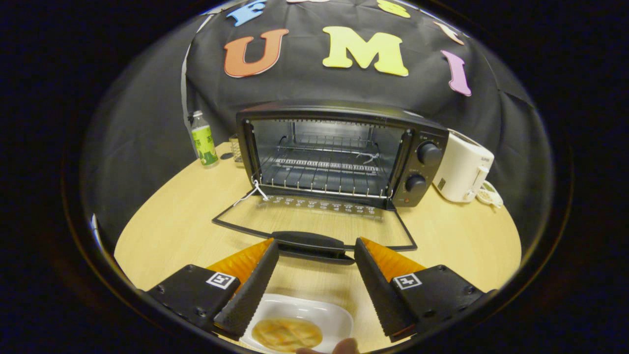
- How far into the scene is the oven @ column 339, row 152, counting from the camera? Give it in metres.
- 0.416 m
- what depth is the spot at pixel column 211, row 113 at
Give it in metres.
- 0.552 m
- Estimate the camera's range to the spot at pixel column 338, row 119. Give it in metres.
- 0.196 m
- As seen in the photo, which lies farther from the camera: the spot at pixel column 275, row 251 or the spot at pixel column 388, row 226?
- the spot at pixel column 388, row 226
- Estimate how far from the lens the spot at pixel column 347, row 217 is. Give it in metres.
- 0.273 m
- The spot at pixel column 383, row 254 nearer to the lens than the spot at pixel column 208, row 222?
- yes
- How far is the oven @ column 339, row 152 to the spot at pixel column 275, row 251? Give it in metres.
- 0.343 m
